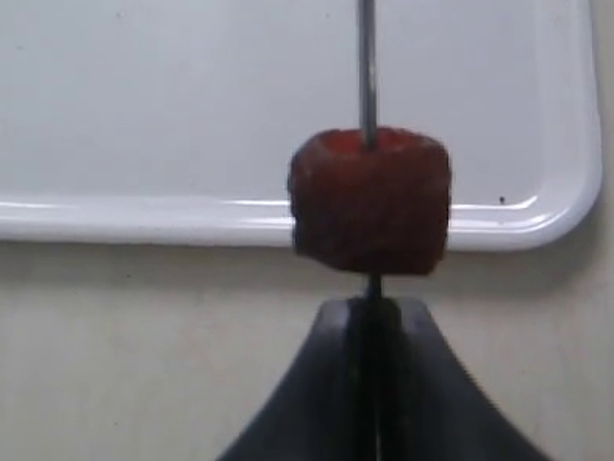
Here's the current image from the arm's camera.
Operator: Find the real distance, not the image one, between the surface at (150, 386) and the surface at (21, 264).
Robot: approx 2.5 inches
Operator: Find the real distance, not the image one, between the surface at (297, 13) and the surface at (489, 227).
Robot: approx 4.5 inches
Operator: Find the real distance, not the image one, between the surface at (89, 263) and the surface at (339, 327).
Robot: approx 7.3 inches
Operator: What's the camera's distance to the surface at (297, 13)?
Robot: I'd say 11.5 inches.
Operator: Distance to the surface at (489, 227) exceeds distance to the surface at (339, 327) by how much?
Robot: The surface at (489, 227) is farther by 5.7 inches.
